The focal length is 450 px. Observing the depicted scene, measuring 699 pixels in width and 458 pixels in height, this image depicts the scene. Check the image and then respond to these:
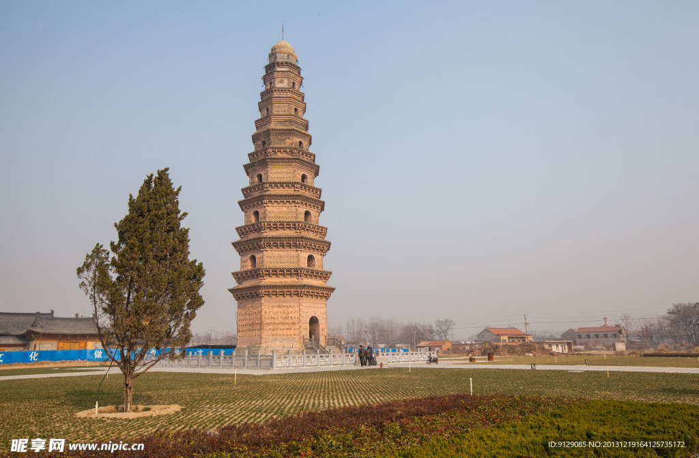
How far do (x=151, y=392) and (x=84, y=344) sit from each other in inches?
1649

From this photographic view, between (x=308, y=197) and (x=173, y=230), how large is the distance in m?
25.7

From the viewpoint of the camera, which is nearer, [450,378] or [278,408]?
[278,408]

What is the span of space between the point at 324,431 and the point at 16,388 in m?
16.9

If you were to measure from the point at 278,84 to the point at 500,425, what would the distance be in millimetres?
38773

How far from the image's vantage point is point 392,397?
44.2 feet

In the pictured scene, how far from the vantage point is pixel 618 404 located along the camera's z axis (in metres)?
9.85

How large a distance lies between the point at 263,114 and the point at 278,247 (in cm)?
1351

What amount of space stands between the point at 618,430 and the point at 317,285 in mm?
29873

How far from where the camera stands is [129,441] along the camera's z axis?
23.5 feet

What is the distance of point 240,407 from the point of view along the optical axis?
12.2 m

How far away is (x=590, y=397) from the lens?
12461 millimetres

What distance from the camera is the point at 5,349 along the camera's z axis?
46094 millimetres

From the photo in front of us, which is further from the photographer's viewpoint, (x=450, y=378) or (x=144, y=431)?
(x=450, y=378)

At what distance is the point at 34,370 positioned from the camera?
32.1 meters

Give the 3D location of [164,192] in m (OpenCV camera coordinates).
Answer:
(-5.32, -1.05, 12.91)

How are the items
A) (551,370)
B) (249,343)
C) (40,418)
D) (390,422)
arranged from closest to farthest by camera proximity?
(390,422)
(40,418)
(551,370)
(249,343)

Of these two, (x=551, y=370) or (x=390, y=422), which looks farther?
(x=551, y=370)

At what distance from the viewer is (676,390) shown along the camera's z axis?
1407 centimetres

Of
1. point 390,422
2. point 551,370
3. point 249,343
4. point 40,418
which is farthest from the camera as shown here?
point 249,343

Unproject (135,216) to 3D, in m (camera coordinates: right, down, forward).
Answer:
(-5.87, -0.35, 12.33)

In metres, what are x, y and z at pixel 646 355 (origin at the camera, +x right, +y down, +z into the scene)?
(34.00, 14.48, 51.41)

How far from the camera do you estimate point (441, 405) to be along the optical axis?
9961 millimetres
